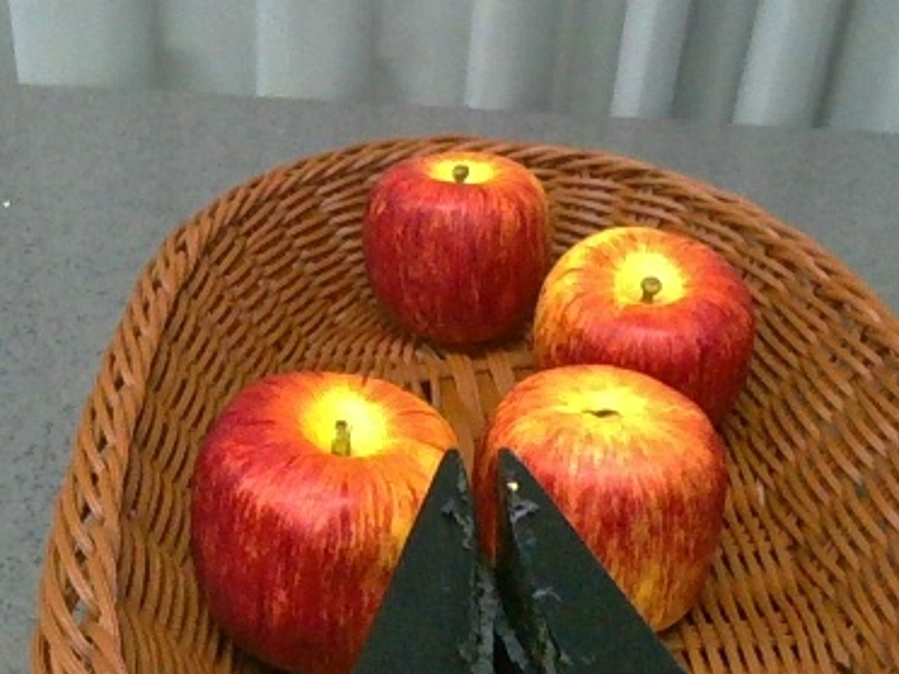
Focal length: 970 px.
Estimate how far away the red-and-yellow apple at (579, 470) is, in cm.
24.1
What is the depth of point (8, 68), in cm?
69.3
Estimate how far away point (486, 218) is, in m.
0.335
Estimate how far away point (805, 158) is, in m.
0.599
